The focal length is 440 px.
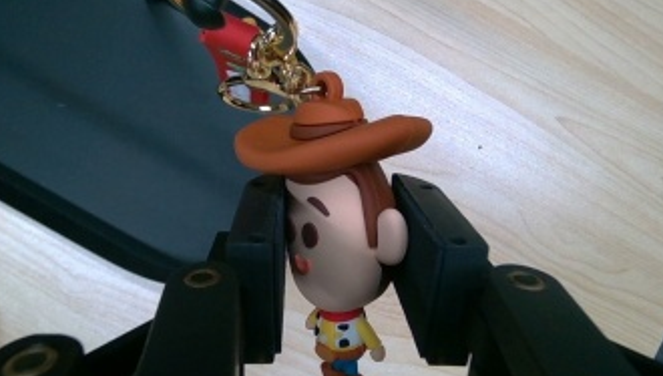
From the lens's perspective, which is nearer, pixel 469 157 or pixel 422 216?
pixel 422 216

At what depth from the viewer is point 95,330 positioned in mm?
251

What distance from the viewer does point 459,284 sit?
7.7 cm

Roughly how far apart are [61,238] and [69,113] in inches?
2.95

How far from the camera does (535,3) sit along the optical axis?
27.8 cm

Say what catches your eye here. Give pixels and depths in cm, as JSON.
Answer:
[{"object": "cowboy charm", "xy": [340, 246], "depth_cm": 9.2}]

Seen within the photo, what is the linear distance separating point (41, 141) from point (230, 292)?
24.4 cm

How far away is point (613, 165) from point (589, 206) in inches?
1.15

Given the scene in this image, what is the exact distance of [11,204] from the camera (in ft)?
0.81

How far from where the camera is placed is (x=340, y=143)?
8.7 cm

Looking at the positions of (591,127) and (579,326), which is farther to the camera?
(591,127)

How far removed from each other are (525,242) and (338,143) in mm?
224

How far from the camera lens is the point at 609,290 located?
0.909ft

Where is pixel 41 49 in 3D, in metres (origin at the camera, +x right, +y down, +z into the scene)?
(-0.174, -0.083, 0.250)

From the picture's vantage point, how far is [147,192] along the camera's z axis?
0.833 feet

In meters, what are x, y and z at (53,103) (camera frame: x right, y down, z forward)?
(-0.166, -0.051, 0.250)

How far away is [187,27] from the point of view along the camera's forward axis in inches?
10.14

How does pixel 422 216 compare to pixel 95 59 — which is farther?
pixel 95 59
